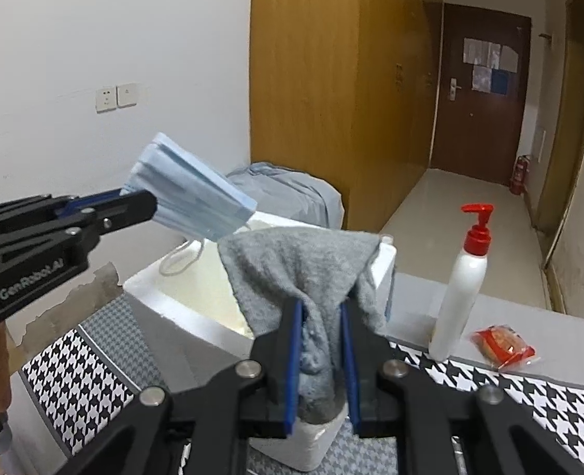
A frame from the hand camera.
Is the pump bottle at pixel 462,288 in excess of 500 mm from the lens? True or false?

False

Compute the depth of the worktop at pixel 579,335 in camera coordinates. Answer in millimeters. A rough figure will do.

324 mm

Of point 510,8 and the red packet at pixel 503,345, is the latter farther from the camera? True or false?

False

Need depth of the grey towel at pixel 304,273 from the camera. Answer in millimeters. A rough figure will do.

131 mm

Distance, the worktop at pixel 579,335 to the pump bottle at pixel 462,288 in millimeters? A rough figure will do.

287 mm

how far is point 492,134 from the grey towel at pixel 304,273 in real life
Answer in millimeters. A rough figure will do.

3779 mm

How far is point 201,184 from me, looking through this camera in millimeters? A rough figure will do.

192 mm

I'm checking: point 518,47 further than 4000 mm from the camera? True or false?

False

